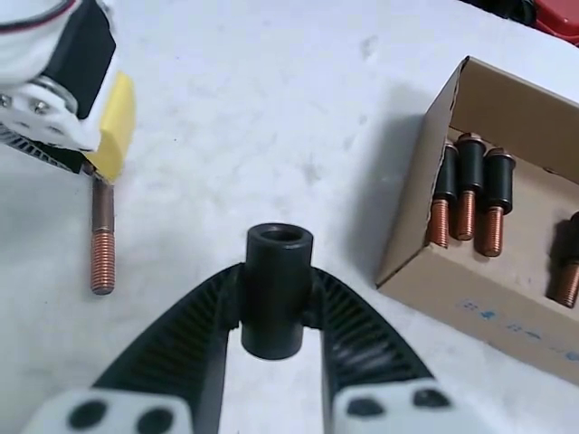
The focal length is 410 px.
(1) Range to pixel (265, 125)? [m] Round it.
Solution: Approximately 0.25 m.
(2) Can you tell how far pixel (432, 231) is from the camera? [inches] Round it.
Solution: Approximately 8 in.
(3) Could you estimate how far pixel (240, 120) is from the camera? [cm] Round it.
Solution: Approximately 25 cm.
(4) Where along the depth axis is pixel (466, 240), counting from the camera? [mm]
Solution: Approximately 221 mm.
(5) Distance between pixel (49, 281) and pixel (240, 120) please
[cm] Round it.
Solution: Approximately 14 cm.
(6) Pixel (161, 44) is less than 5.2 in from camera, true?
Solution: No.
